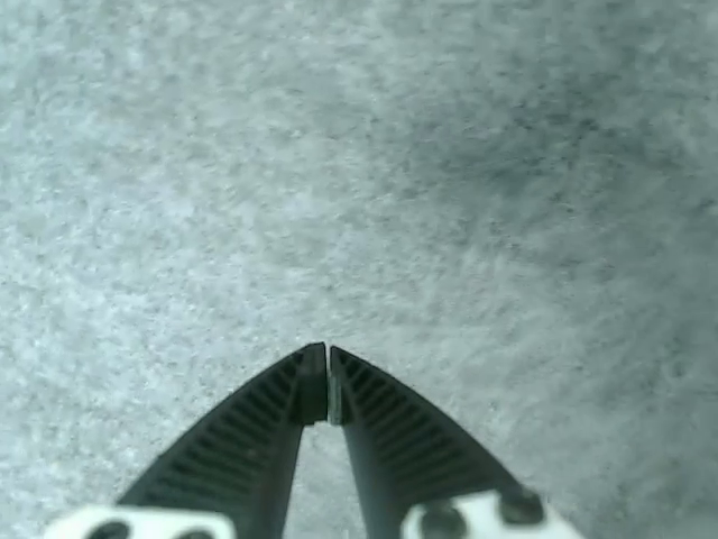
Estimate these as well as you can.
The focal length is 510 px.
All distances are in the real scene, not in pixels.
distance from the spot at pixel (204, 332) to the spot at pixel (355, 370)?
~4.4 in
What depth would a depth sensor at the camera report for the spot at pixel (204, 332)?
~8.4 in
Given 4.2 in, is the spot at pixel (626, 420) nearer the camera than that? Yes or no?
No
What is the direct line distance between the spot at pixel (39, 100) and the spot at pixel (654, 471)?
~11.8 in
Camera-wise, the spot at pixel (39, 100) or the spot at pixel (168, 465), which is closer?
The spot at pixel (168, 465)
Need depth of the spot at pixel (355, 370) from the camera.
~4.8 in
